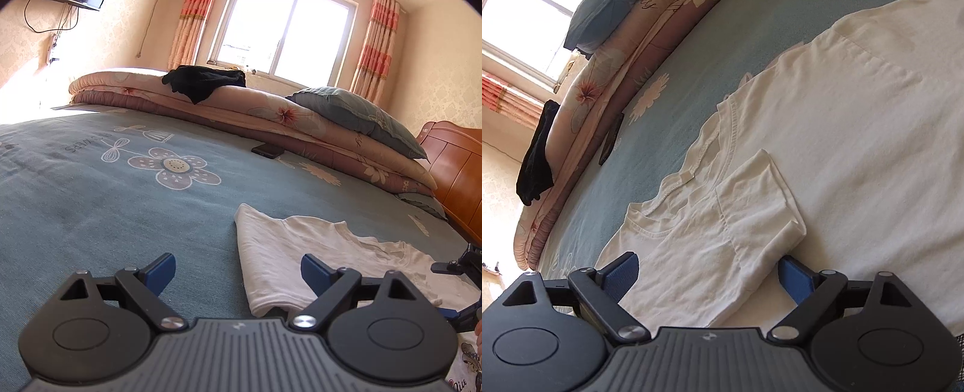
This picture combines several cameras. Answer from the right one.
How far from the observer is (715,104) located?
29.8cm

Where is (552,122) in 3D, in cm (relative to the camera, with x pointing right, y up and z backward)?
(-65.2, 28.7, -81.4)

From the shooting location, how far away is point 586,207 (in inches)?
22.01

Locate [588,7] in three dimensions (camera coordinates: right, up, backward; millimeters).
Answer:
(-357, 514, -495)

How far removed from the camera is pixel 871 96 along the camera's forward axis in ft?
0.465

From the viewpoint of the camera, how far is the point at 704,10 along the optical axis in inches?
23.78

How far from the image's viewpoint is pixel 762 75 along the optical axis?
0.781 feet

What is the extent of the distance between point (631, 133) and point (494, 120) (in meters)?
2.553

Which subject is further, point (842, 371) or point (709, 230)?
point (709, 230)

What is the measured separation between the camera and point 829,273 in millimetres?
95

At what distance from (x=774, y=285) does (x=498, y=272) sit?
195.1 cm

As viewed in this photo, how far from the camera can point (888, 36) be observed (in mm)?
141

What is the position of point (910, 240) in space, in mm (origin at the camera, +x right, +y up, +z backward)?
(89, -21, -98)

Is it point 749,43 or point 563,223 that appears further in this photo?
point 563,223

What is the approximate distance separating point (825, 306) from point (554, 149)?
3.060 feet

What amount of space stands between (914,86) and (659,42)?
2.343ft

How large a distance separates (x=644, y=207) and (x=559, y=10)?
2.460m

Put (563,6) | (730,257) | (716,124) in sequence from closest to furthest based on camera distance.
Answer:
1. (730,257)
2. (716,124)
3. (563,6)

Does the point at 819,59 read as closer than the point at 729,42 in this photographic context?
Yes

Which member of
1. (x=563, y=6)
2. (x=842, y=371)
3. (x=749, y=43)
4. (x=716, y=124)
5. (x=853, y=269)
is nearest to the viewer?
(x=842, y=371)

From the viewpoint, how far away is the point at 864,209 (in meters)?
0.123

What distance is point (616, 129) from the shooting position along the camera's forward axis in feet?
2.149

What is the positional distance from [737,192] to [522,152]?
2726 millimetres
